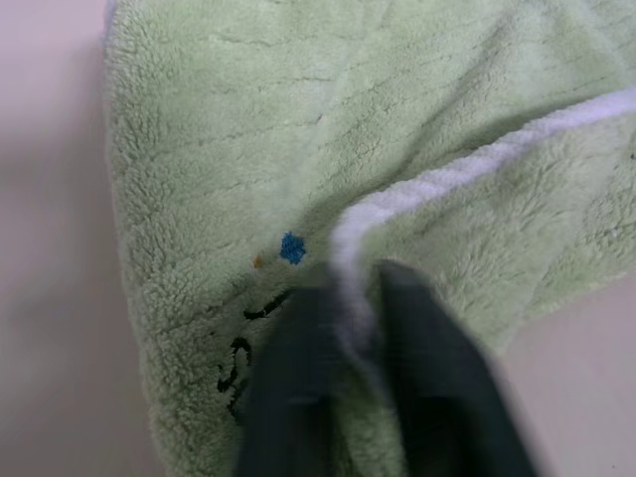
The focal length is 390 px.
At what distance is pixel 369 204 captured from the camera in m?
0.108

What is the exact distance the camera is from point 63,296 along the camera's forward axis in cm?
11.4

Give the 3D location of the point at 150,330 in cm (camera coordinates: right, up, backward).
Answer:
(-3.7, -2.0, -8.6)

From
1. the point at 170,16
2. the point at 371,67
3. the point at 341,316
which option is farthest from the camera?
the point at 371,67

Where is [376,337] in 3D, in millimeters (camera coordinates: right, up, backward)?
(12, -20, -79)

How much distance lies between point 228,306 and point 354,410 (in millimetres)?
37

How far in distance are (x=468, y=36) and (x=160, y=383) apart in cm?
15.1

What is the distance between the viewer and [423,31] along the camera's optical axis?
0.141 m

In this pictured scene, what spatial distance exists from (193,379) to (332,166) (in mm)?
69

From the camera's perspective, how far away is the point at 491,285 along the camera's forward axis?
98mm

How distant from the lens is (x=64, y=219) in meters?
0.122

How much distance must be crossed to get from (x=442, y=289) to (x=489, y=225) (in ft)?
0.072

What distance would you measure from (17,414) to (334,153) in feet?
0.376

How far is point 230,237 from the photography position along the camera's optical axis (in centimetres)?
9.7

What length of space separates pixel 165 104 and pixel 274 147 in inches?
1.18

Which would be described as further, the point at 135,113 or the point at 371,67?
the point at 371,67

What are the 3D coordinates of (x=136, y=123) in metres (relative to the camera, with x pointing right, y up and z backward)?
(-0.045, 0.029, -0.096)

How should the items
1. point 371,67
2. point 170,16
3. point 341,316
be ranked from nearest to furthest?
point 341,316, point 170,16, point 371,67

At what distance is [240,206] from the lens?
0.330ft

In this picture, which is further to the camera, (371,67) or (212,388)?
(371,67)

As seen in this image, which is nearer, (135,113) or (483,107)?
(135,113)

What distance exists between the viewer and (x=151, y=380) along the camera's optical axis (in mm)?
83

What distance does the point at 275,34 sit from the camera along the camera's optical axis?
0.385 ft
